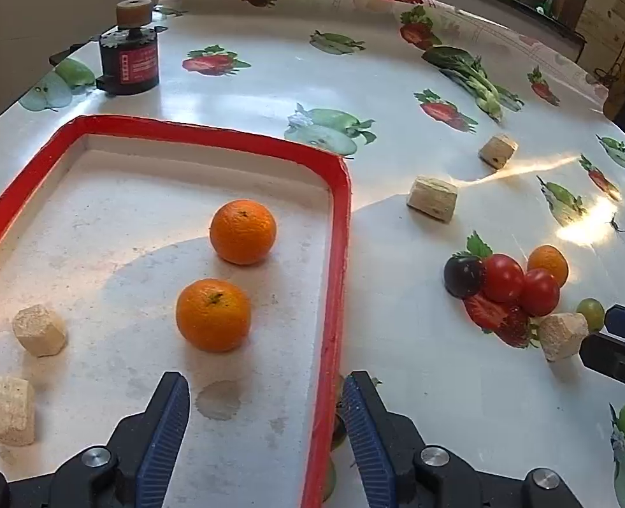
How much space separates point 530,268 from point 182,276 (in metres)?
0.243

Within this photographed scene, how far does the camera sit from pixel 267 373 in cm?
18.4

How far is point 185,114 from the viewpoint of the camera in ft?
1.048

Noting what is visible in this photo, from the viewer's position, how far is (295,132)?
12.86 inches

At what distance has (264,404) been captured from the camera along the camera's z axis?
17.4 centimetres

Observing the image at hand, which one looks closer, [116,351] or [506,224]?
[116,351]

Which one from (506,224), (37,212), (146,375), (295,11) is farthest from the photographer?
(295,11)

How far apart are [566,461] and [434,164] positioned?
0.864 ft

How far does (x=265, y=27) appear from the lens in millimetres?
505

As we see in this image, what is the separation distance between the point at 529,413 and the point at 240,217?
0.206 m

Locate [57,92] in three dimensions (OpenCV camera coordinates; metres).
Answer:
(-0.239, -0.163, 0.297)

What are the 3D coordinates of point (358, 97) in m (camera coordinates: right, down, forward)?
(0.052, -0.167, 0.396)

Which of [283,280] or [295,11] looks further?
[295,11]

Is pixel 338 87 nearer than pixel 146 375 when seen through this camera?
No

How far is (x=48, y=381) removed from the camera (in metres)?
0.152

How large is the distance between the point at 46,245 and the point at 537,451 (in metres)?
0.324

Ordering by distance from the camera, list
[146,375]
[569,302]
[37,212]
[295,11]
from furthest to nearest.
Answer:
[295,11] > [569,302] > [37,212] > [146,375]

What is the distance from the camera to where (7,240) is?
0.189 m

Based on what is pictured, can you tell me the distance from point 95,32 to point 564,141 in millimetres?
1569

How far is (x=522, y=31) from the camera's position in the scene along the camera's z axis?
113.2cm

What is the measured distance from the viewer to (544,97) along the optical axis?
1.962 ft

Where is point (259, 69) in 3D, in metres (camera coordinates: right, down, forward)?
(-0.054, -0.206, 0.400)

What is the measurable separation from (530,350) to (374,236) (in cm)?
13.4
